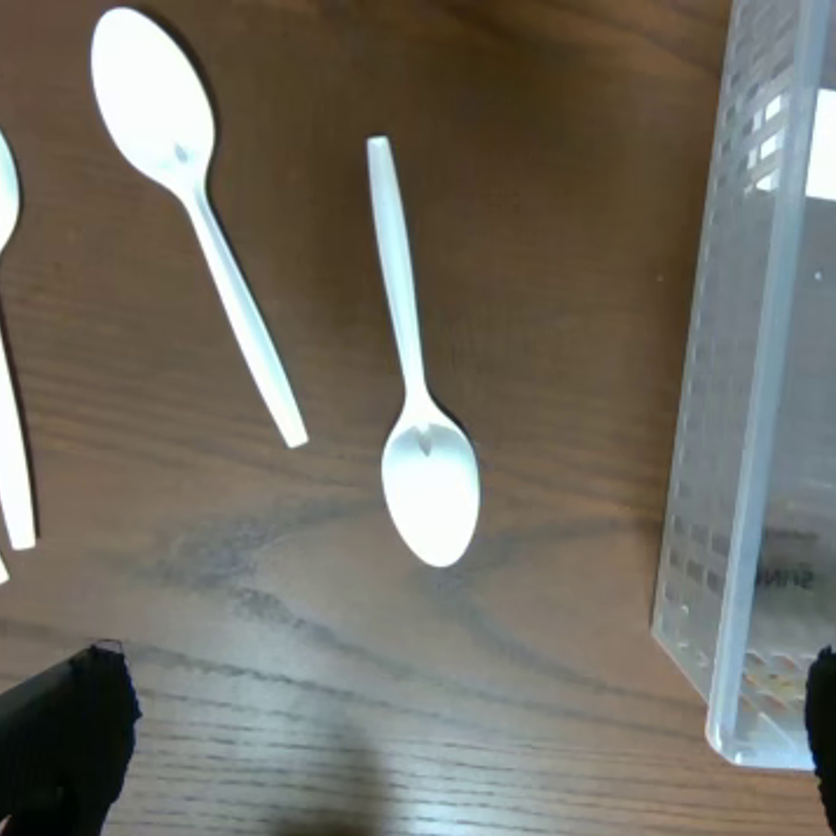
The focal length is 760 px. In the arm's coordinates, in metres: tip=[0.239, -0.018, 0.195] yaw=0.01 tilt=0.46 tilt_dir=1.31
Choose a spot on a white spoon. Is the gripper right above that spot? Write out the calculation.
White spoon: at (434, 492)
Going straight down, the gripper lands at: (390, 502)
Gap right in the picture ≈ 0.017 m
Gap up in the picture ≈ 0.004 m
Picture right, in the arm's axes = (cos(yaw), sin(yaw)) = (cos(0.01), sin(0.01)) = (1.000, 0.010)
Picture up, in the arm's axes = (-sin(yaw), cos(yaw)) = (-0.010, 1.000)
Move = gap right · picture right + gap up · picture up = 0.017 · (1.000, 0.010) + 0.004 · (-0.010, 1.000) = (0.017, 0.004) m
Goal = tip + move = (0.239, -0.018) + (0.017, 0.004) = (0.256, -0.014) m
Length of the move = √(0.017² + 0.004²) = 0.017 m
Lined up (within 0.02 m)? 0.017 < 0.02, so yes
